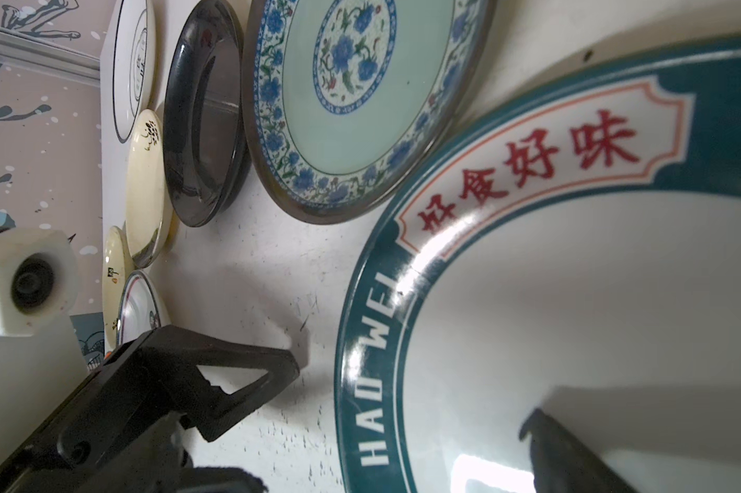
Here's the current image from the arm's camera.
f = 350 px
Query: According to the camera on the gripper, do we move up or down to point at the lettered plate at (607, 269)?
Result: The gripper, to aim squarely at the lettered plate at (607, 269), must move in the image up.
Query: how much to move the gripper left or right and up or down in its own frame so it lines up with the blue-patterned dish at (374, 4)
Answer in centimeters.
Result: The alignment correction needed for the blue-patterned dish at (374, 4) in the end effector's frame is 0.9 centimeters right and 10.1 centimeters up.
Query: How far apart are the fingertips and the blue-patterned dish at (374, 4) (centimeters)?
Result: The gap between the jaw tips and the blue-patterned dish at (374, 4) is about 15.0 centimeters.
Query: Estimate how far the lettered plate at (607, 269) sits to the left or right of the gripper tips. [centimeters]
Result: Relative to the jaws, the side-to-side position of the lettered plate at (607, 269) is 6.3 centimeters right.
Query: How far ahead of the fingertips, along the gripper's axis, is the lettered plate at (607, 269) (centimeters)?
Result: Measured along the approach axis, the fingertips are short of the lettered plate at (607, 269) by 1.2 centimeters.
